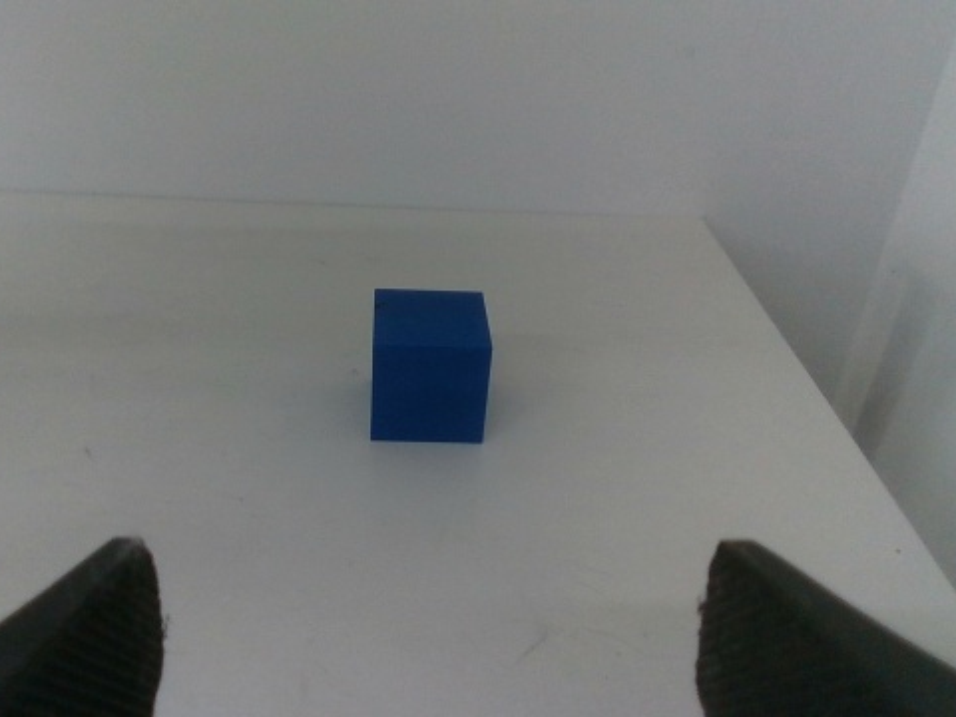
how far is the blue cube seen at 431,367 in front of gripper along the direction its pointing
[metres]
0.256 m
